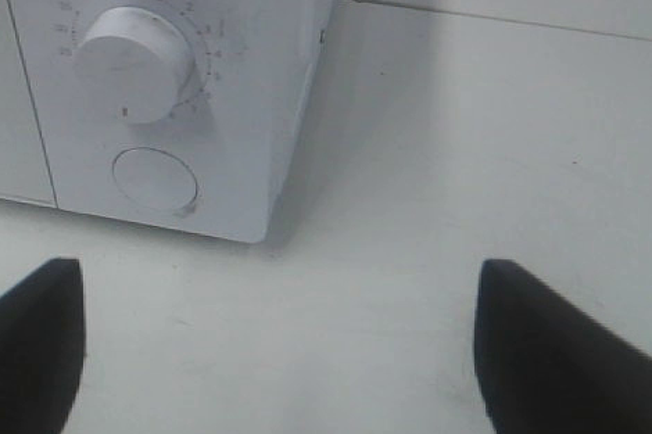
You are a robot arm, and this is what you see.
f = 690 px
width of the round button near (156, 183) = 36 millimetres
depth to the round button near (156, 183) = 283 millimetres
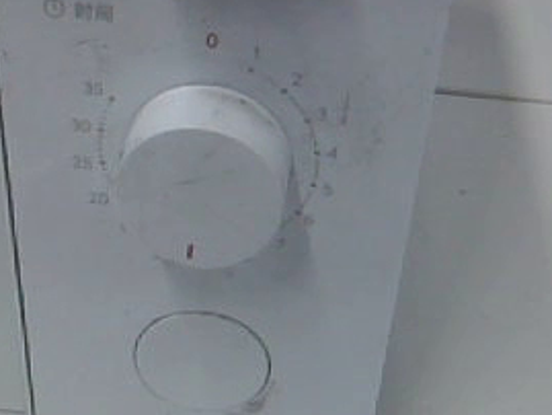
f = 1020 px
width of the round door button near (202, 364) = 35 millimetres
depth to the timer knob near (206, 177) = 211 millimetres
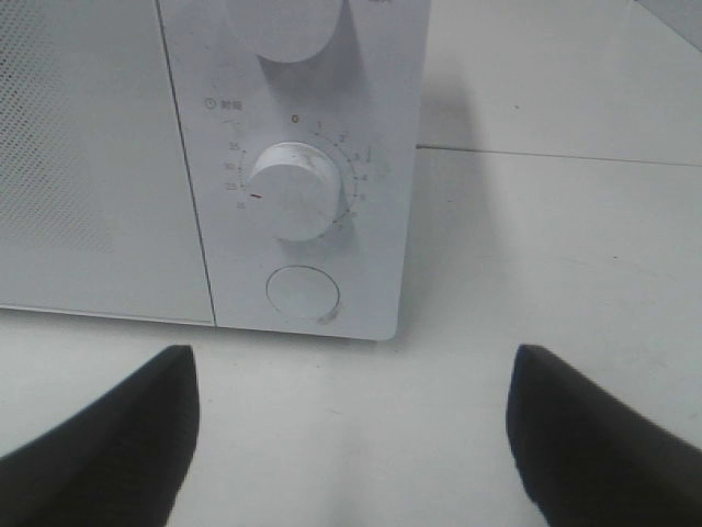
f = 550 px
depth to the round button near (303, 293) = 263 millimetres
